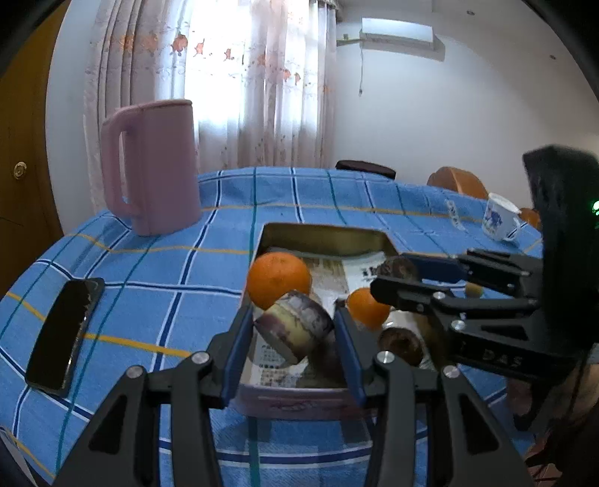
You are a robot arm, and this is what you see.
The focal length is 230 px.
> the depth at the point at (353, 211)? Report lengths in m. A rough figure will do. Format: JSON
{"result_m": 0.43}
> Depth estimate for the point at (410, 276), please. Report lengths in m. A rough figure will do. Format: JSON
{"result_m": 0.15}
> Is it the point at (307, 273) or the point at (458, 397) that's closer to the camera? Format: JSON
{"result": "point at (458, 397)"}
